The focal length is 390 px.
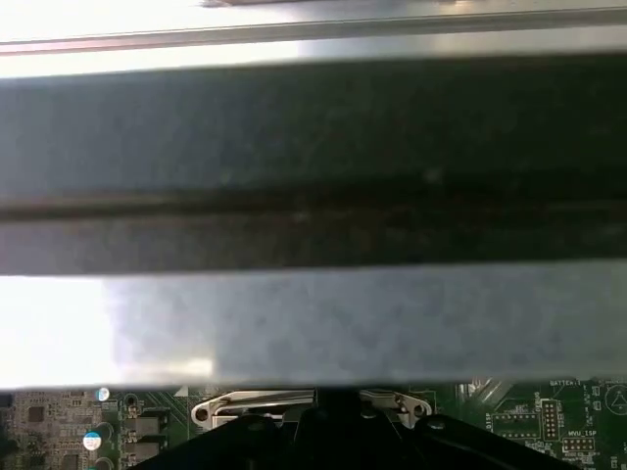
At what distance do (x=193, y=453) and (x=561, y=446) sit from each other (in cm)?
15.7

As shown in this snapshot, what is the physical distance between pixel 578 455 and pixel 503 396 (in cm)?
3.9

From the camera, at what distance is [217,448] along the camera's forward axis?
0.304 feet

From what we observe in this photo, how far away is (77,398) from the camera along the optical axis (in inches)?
6.49

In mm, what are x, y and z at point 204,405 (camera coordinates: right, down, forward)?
(-46, 72, 167)

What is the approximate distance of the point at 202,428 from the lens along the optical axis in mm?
168

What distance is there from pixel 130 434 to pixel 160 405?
0.017 m

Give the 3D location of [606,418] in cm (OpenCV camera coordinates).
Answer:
(12.5, 7.6, 16.3)

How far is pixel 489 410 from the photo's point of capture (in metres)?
0.165

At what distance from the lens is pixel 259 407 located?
16.6 centimetres

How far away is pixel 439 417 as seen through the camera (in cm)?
11.4

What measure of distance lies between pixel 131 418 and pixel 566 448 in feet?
0.614

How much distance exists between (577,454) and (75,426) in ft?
0.710

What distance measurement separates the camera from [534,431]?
0.163 metres

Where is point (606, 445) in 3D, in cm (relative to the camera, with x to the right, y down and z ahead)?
(12.4, 8.7, 16.2)

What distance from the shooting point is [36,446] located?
170 mm

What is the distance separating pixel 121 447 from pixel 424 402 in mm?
133

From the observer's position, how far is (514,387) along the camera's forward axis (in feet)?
0.541
